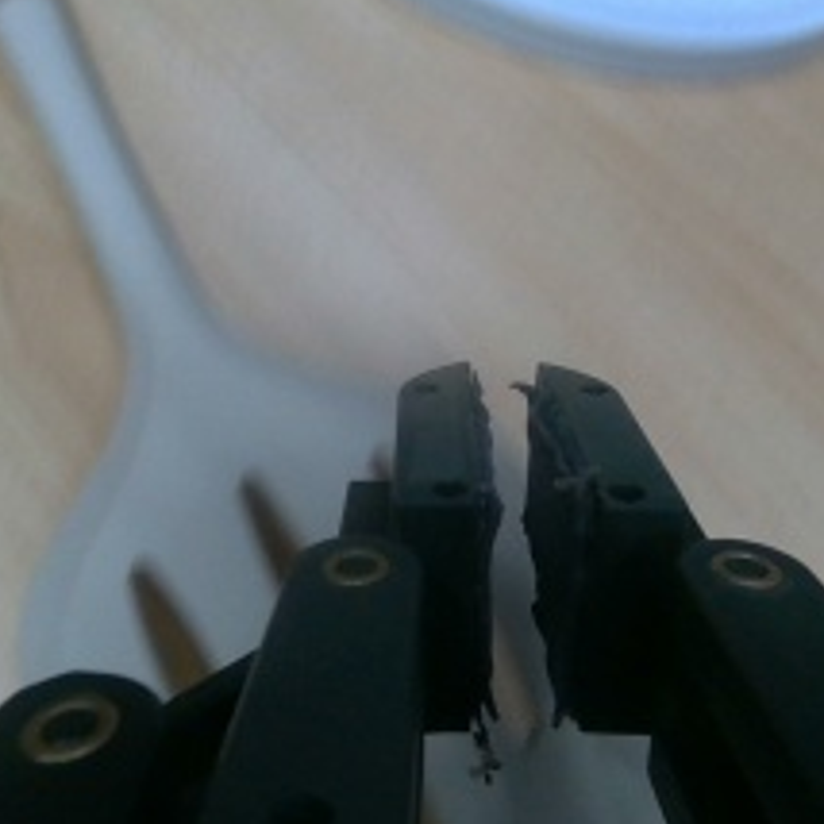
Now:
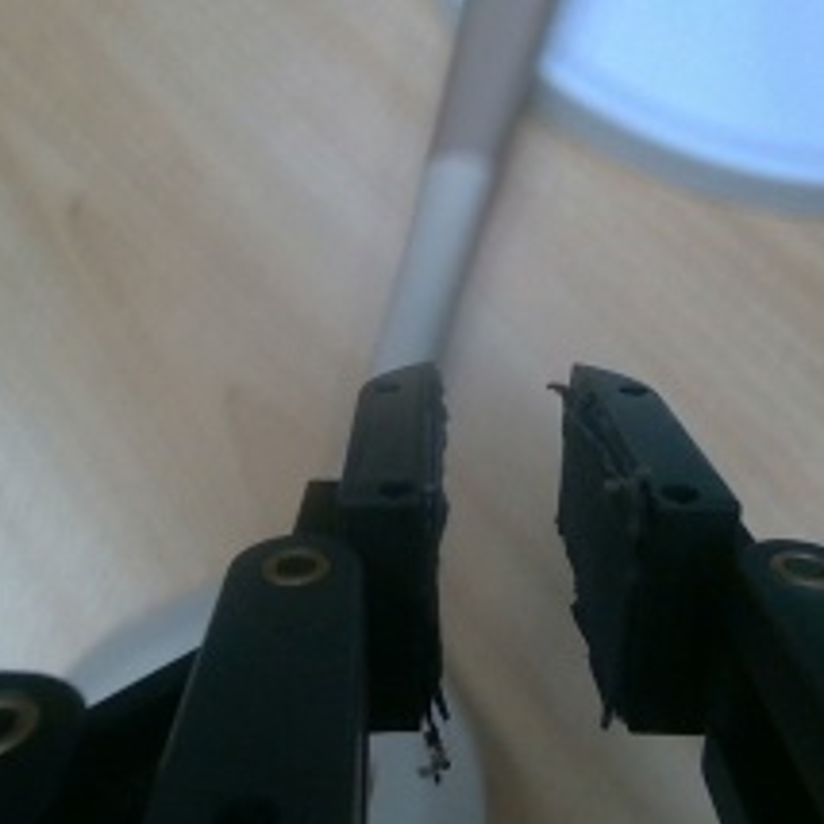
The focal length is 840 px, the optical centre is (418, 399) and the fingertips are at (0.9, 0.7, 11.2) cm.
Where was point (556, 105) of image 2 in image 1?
out of view
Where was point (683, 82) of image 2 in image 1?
out of view
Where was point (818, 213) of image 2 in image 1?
[626, 69]
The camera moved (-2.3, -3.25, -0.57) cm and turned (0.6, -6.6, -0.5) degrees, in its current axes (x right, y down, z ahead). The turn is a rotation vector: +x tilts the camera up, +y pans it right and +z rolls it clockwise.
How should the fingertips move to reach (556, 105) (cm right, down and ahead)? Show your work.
Match in image 1: out of view, so can't triangulate
Estimated depth ≈ 20.6 cm
Right of the camera = (x − centre x) × depth / focal length = (556 − 418) × 20.6 / 840 = 3.4 cm
Down from the camera = (y − centre y) × depth / focal length = (105 − 399) × 20.6 / 840 = -7.2 cm
Offset = (right, down, depth) − fingertips = (3.4, -7.2, 20.6) − (0.9, 0.7, 11.2) = (2.5, -7.9, 9.4) cm
Between the fingers? no
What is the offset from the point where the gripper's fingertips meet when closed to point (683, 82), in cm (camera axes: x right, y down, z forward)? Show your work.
Match in image 1: out of view, so can't triangulate
Estimated depth ≈ 20.6 cm
Right of the camera = (x − centre x) × depth / focal length = (683 − 418) × 20.6 / 840 = 6.5 cm
Down from the camera = (y − centre y) × depth / focal length = (82 − 399) × 20.6 / 840 = -7.8 cm
Offset = (right, down, depth) − fingertips = (6.5, -7.8, 20.6) − (0.9, 0.7, 11.2) = (5.6, -8.5, 9.4) cm
Between the fingers? no
